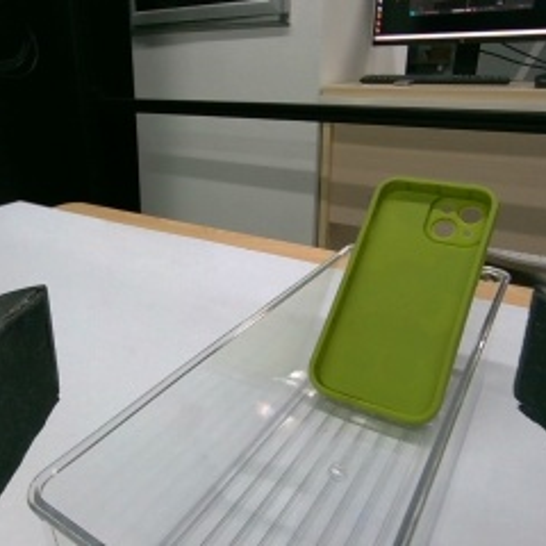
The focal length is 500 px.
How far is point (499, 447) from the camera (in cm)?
25.3
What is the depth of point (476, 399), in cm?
28.9
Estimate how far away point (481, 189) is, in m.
0.299
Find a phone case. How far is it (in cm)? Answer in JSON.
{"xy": [383, 358], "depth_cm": 28.3}
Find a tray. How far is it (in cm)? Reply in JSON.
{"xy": [235, 460], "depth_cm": 24.5}
